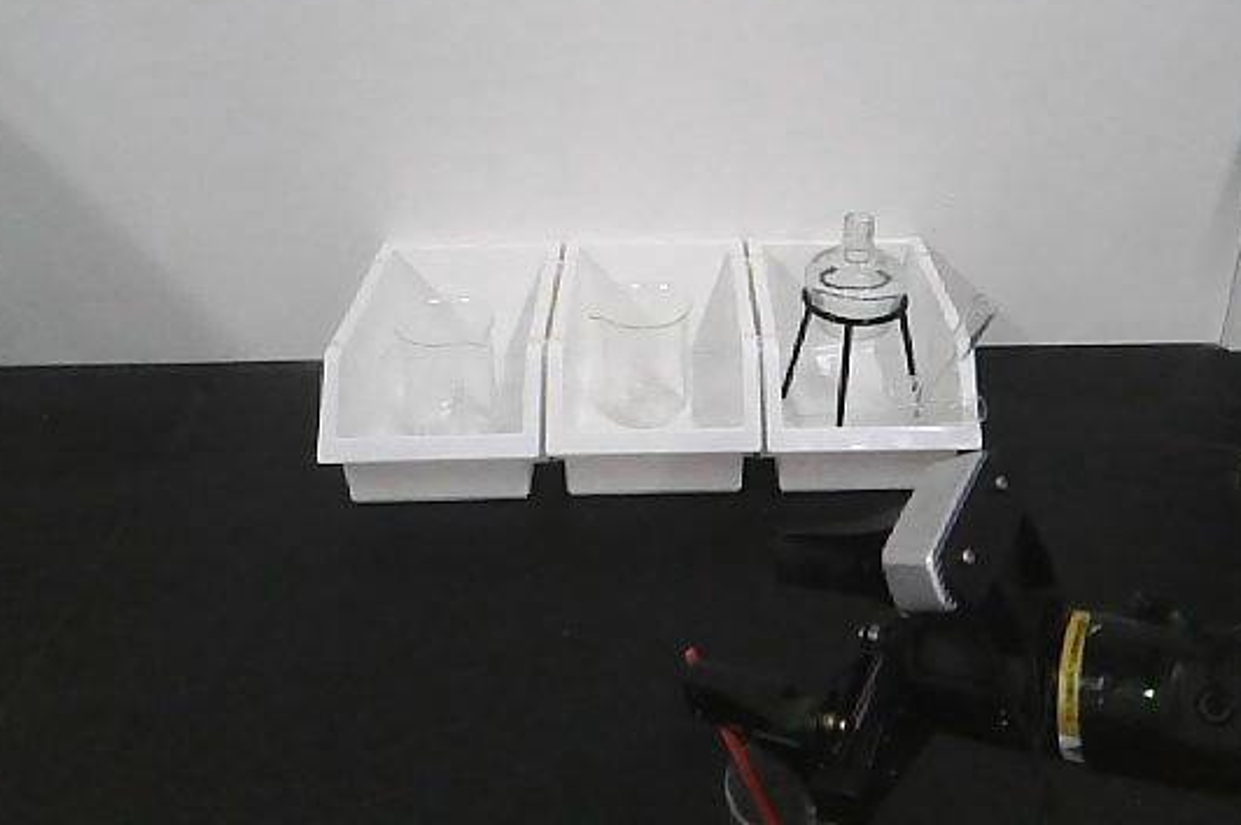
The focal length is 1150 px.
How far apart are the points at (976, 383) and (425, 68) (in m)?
0.50
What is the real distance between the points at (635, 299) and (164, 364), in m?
0.43
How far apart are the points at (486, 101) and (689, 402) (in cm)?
30.0
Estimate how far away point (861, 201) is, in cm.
99.0
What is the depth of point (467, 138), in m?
0.95
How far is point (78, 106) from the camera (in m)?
0.93
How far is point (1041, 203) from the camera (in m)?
1.00
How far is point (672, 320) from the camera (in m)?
1.01
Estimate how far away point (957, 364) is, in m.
0.84
